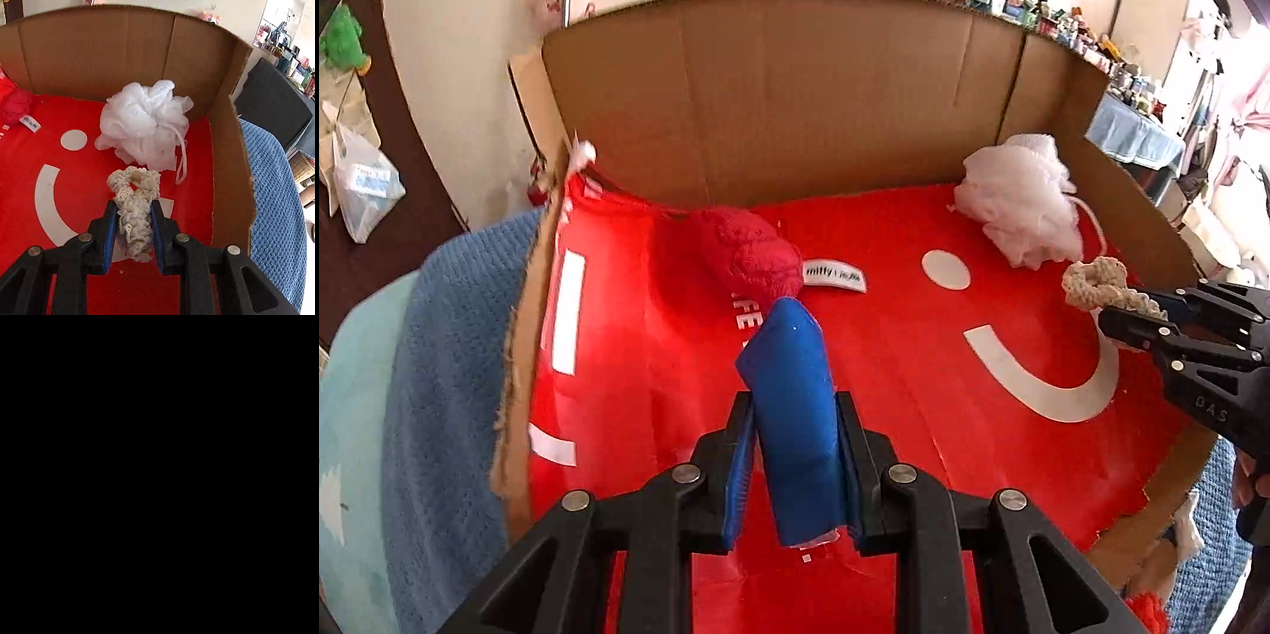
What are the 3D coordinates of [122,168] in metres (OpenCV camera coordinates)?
(-0.035, 0.011, 0.167)

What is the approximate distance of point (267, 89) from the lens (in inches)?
31.80

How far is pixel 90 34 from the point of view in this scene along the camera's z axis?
0.477ft

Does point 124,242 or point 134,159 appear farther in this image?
point 134,159

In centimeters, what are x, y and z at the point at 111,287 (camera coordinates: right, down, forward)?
(-3.2, 10.1, 10.1)

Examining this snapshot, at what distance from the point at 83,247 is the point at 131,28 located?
7.57 inches

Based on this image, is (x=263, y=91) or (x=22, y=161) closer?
(x=22, y=161)

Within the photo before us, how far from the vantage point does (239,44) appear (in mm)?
125

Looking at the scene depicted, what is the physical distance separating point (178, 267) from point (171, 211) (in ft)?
0.297

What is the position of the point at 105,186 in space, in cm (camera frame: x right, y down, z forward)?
(-4.8, 2.7, 15.3)

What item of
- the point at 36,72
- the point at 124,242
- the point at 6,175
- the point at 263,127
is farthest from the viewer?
the point at 263,127

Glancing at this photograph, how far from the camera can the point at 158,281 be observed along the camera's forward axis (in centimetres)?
11.1

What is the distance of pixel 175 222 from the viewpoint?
9.1cm

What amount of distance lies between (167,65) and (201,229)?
0.167 m

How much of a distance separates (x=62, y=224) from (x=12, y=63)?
258 millimetres

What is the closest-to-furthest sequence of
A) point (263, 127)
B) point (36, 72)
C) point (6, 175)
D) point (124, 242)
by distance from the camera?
point (124, 242) → point (6, 175) → point (36, 72) → point (263, 127)

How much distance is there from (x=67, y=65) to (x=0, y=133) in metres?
0.132

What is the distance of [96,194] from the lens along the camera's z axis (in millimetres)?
145

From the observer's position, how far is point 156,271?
117mm

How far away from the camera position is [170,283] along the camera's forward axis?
4.40 inches

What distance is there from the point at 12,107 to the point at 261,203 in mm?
343

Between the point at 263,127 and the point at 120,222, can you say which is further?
the point at 263,127

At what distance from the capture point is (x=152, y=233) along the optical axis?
0.093 metres
